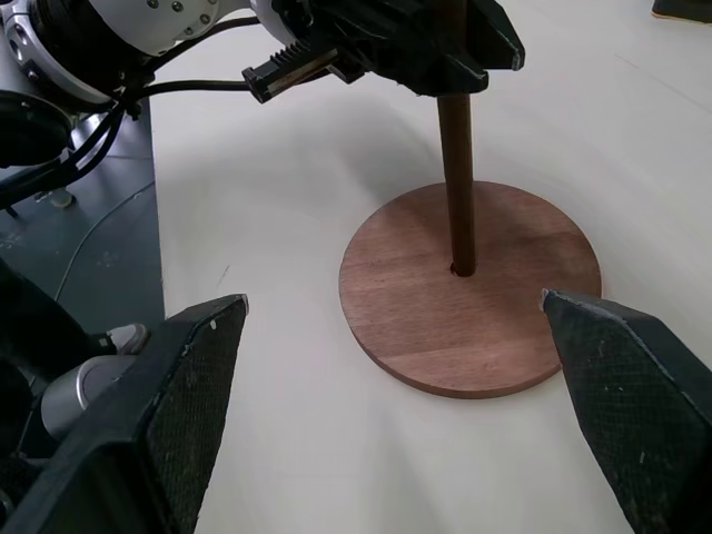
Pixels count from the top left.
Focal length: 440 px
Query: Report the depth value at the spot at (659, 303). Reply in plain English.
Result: The z-distance from the camera to the spot at (659, 303) is 237mm.
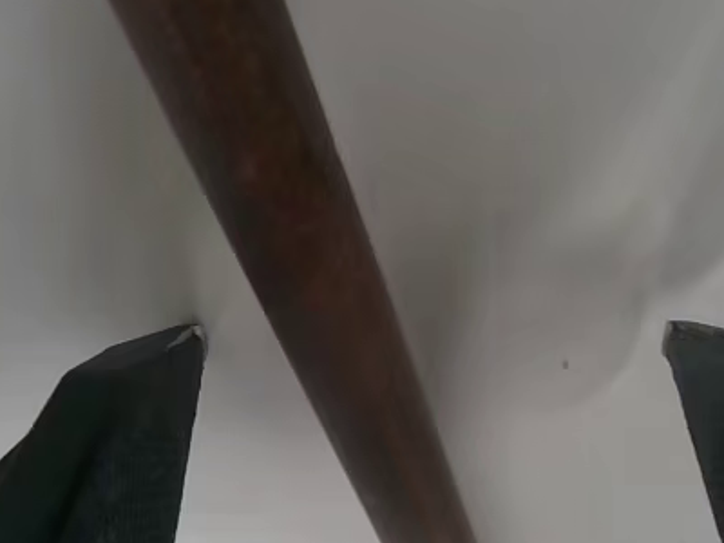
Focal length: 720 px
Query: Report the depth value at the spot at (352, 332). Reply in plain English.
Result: The z-distance from the camera to the spot at (352, 332) is 90mm.
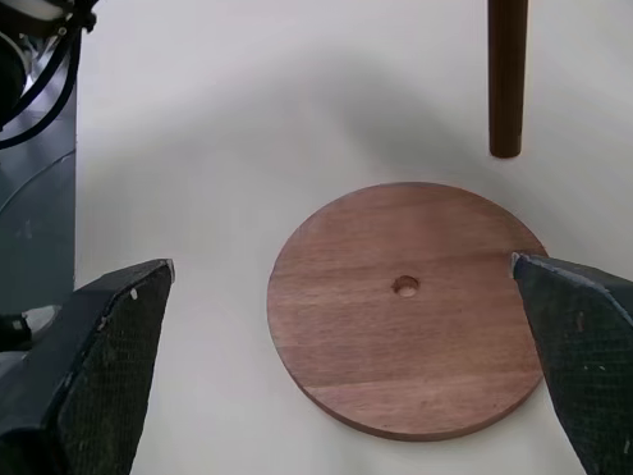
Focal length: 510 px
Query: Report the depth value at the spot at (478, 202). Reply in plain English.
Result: The z-distance from the camera to the spot at (478, 202) is 265mm.
